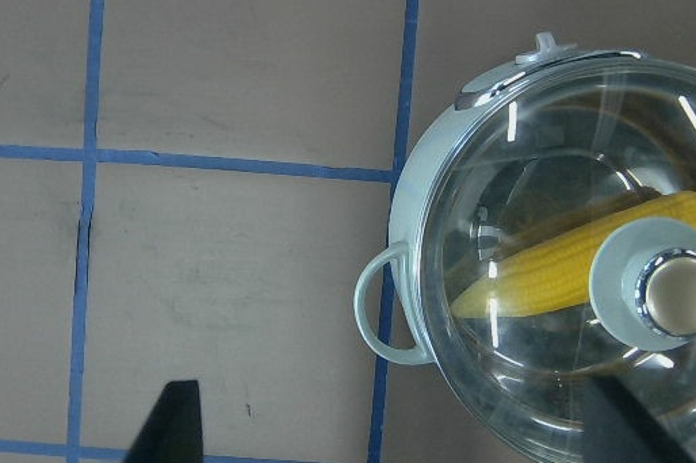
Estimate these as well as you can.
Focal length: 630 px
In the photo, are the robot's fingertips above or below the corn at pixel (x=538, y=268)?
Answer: The robot's fingertips appear below the corn at pixel (x=538, y=268) in the photo.
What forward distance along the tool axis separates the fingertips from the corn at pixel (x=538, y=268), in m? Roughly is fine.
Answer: Around 0.25 m forward.
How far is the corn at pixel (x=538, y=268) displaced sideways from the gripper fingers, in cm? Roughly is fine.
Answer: Roughly 12 cm to the right.
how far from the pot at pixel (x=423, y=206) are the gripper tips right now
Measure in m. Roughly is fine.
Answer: I estimate 0.20 m.
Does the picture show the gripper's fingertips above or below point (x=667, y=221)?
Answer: The gripper's fingertips appear below point (x=667, y=221) in the picture.
